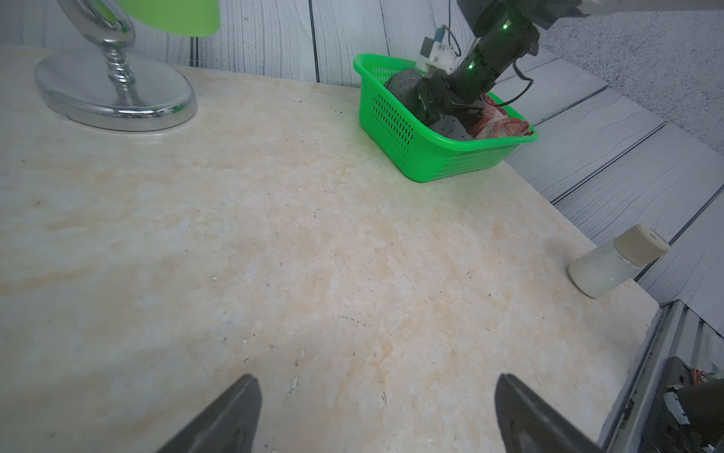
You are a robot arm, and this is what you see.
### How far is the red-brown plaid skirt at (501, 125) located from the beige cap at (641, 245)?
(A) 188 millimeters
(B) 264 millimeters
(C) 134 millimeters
(B) 264 millimeters

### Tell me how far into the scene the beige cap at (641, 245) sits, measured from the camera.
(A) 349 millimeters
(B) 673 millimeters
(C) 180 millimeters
(A) 349 millimeters

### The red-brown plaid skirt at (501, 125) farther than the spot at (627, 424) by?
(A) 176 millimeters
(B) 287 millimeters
(A) 176 millimeters

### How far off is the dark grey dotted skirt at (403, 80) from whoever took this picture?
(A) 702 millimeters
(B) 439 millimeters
(B) 439 millimeters

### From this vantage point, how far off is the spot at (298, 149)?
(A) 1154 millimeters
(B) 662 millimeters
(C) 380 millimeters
(C) 380 millimeters

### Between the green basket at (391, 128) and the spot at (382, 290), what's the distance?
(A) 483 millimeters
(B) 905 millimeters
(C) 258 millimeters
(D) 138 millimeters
(C) 258 millimeters

